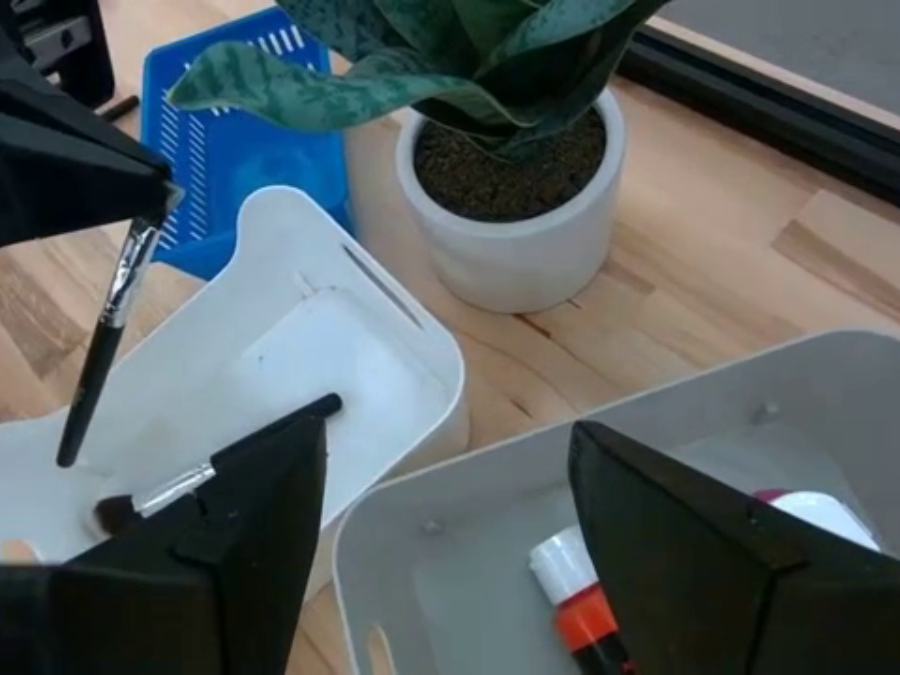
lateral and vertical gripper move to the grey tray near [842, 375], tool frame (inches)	right 5.6, then down 1.1
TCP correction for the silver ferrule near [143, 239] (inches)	left 3.1, then up 0.9
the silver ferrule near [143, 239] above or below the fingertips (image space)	above
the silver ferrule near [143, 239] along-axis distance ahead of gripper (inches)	2.6
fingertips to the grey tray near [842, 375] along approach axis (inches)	3.6
